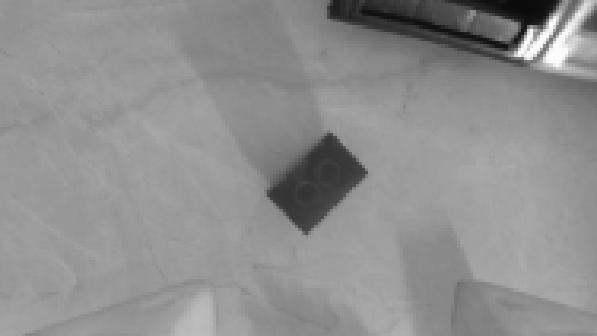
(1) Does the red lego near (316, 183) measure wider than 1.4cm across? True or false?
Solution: True.
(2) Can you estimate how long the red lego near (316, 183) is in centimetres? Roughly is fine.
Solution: About 5cm.
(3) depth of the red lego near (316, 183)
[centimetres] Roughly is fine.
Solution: About 23cm.
